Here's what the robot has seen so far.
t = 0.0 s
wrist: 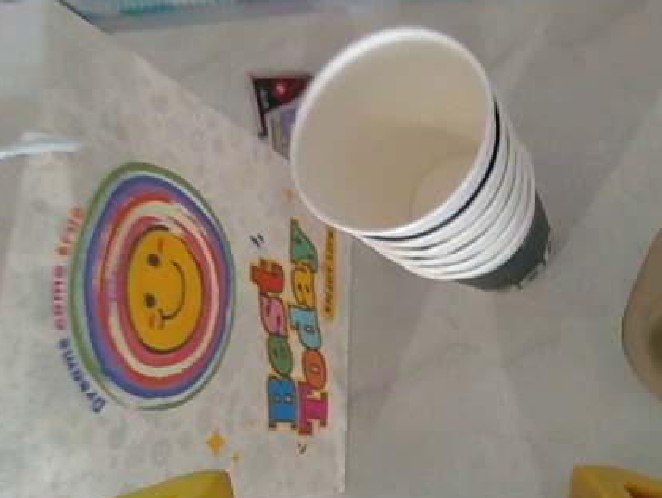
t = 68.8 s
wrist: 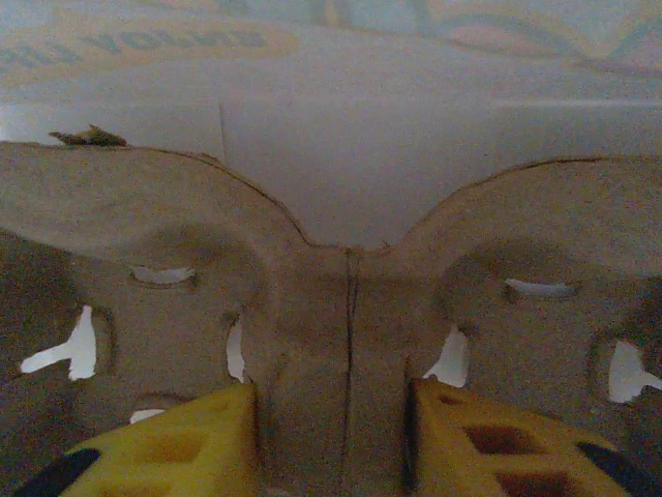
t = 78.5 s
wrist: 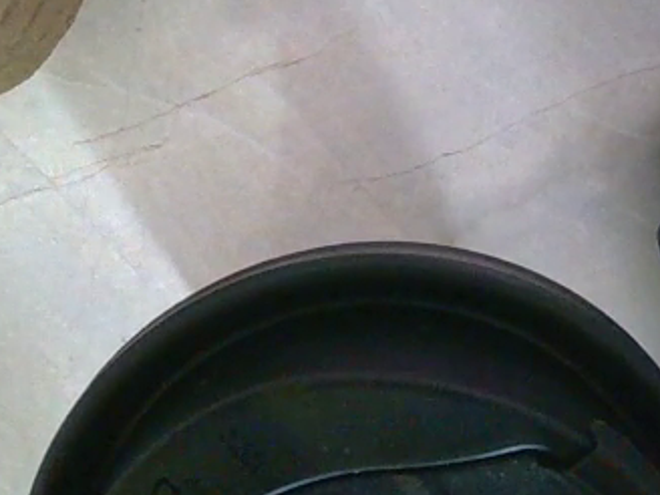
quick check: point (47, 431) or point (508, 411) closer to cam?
Point (508, 411) is in front.
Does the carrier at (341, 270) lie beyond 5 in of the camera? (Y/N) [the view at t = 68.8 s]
N
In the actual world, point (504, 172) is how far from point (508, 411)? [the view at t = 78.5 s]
About 5.0 in apart.
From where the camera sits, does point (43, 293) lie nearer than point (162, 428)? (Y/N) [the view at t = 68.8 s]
N
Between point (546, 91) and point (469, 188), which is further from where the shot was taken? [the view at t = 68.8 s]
point (546, 91)
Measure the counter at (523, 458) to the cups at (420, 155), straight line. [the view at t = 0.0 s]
About 7.9 in, straight-line.
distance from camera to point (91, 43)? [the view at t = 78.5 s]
Somewhere near 7.8 in.
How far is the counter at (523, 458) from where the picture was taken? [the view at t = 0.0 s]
I'd say 14.7 in.
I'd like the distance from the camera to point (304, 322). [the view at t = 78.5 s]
I'd say 3.6 in.
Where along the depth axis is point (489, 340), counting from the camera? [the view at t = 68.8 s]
Maybe 4.1 in.
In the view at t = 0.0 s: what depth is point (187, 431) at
About 12.1 in.
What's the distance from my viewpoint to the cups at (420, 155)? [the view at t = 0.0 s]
The camera is 12.7 in from the cups at (420, 155).
